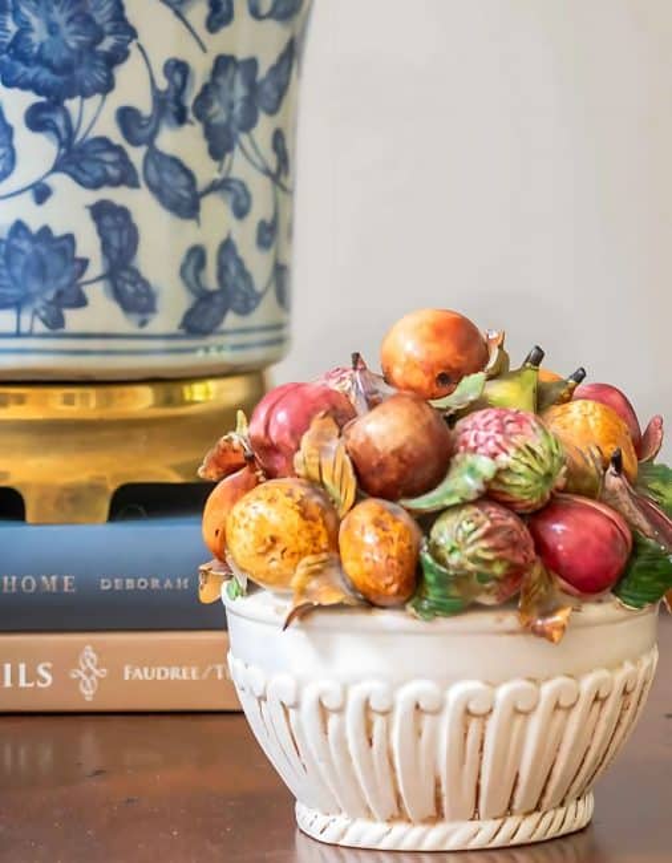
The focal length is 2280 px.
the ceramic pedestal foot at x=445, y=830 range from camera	26.5 in.
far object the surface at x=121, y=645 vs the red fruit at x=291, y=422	The surface at x=121, y=645.
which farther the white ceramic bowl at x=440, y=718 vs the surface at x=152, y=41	The surface at x=152, y=41.
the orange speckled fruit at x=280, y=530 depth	25.3 in.
